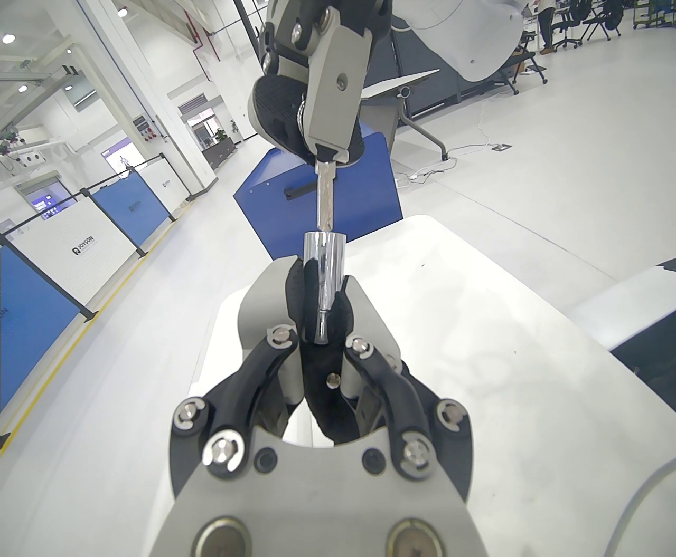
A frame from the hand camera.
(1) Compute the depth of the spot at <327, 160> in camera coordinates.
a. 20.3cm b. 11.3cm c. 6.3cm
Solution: b
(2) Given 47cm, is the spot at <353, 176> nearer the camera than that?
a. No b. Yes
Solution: a
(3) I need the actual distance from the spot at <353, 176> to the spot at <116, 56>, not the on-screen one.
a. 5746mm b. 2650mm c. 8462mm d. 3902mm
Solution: a
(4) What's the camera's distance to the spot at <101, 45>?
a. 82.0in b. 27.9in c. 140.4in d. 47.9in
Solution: c
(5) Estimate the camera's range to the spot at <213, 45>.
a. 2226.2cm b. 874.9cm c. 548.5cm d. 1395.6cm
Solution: c
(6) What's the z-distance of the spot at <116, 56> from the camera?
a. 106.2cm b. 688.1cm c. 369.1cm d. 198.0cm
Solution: c
